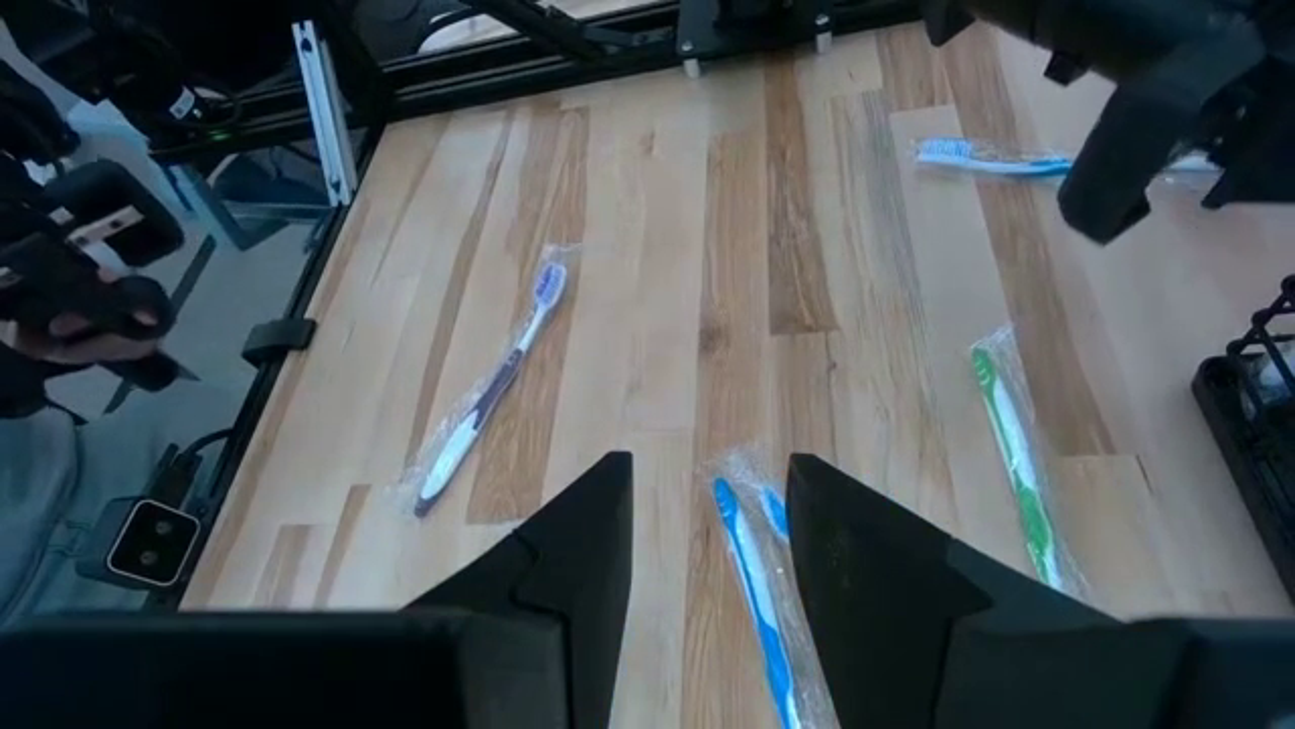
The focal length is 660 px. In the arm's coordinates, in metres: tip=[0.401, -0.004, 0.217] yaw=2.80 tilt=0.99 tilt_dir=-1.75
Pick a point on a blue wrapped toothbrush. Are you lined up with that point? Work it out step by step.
Blue wrapped toothbrush: at (759, 590)
Where the gripper would land, going straight down: (798, 692)
Error right in the picture ~ -0.012 m
Error up in the picture ~ 0.045 m
Picture right, in the arm's axes = (cos(yaw), sin(yaw)) = (cos(2.80), sin(2.80)) = (-0.942, 0.335)
Picture up, in the arm's axes = (-sin(yaw), cos(yaw)) = (-0.335, -0.942)
Move = error right * picture right + error up * picture up = -0.012 * (-0.942, 0.335) + 0.045 * (-0.335, -0.942) = (-0.004, -0.046) m
New position = tip + move = (0.401, -0.004) + (-0.004, -0.046) = (0.397, -0.050) m
Length of the move = sqrt((-0.004)**2 + (-0.046)**2) = 0.046 m
Lined up (within 0.02 m)? 0.046 >= 0.02, so no
